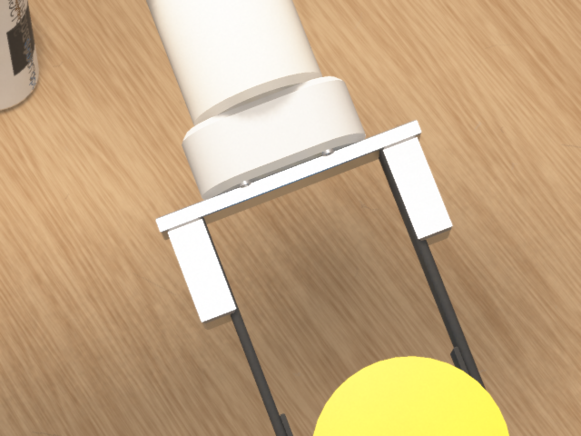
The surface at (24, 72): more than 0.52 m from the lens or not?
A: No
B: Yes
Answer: B: Yes
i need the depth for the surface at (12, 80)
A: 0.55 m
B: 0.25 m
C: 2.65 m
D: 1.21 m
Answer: D: 1.21 m
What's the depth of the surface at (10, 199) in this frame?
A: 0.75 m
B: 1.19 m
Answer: B: 1.19 m
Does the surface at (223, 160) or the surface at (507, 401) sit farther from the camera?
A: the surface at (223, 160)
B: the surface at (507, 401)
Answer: B: the surface at (507, 401)
